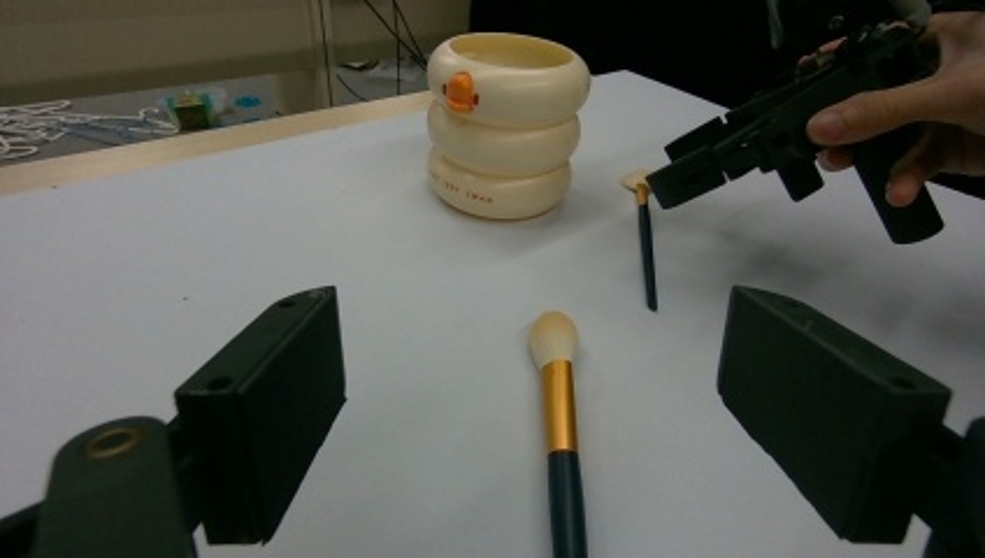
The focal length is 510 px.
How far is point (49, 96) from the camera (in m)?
1.217
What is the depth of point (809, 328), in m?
0.080
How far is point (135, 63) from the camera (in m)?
1.296
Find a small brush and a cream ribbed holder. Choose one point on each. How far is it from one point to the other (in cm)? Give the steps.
Small brush: pixel (551, 331), depth ≈ 24.4 cm
Cream ribbed holder: pixel (507, 77), depth ≈ 28.2 cm
Gap in the image plane ≈ 13.9 cm
Depth gap = 28.2 - 24.4 = 3.8 cm
Straight-line distance = sqrt(gap in the image plane^2 + depth gap^2) = sqrt(13.9^2 + 3.8^2) = 14.4 cm
